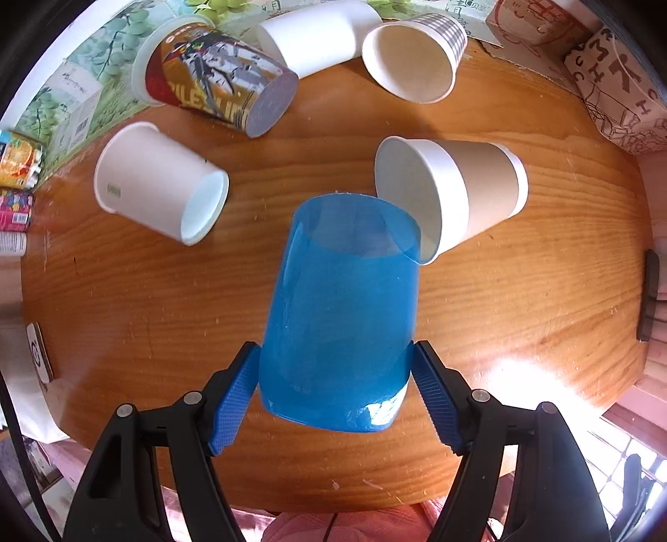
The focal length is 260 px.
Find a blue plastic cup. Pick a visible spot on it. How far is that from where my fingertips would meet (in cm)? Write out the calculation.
Where the fingertips would meet: at (333, 345), depth ≈ 13.1 cm
Blue plastic cup: at (337, 350), depth ≈ 9.8 cm
Forward = object depth − fingertip depth = 9.8 − 13.1 = -3.3 cm
Right of the fingertips ≈ 0.1 cm
Down from the fingertips ≈ -0.6 cm
Straight-line distance = √(forward² + right² + down²) = √((-3.3)² + 0.1² + (-0.6)²) = 3.4 cm
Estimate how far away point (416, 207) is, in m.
0.117
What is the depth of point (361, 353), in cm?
9.9
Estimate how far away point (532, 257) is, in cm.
16.9
